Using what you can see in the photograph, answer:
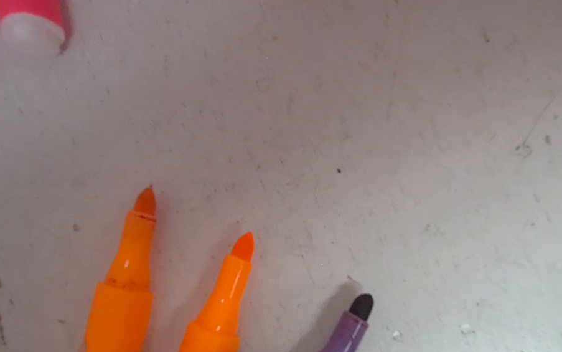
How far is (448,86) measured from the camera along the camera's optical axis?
13.3 cm

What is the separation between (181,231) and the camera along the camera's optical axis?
0.122 m

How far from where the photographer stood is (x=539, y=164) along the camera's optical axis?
0.128 m

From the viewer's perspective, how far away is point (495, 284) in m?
0.119

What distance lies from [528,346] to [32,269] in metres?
0.145

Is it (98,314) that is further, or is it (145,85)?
(145,85)

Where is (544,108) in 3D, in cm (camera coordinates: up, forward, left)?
(1.9, 13.2, -8.4)

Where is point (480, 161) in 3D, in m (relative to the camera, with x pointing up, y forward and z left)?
(0.004, 0.128, -0.062)

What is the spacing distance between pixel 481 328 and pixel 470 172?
0.044m

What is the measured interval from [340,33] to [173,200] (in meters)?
0.070

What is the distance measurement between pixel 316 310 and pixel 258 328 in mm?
17

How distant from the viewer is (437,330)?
0.381 feet

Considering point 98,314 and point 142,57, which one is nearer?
point 98,314

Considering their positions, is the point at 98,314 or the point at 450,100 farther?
the point at 450,100

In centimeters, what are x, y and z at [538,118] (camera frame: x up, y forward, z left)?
(1.7, 13.1, -8.2)

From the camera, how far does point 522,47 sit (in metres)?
0.137

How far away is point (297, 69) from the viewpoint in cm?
13.4

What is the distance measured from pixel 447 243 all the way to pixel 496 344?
0.103ft

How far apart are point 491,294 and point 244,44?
0.103 metres

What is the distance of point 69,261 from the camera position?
0.119 m

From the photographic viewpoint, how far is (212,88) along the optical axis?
5.19 inches
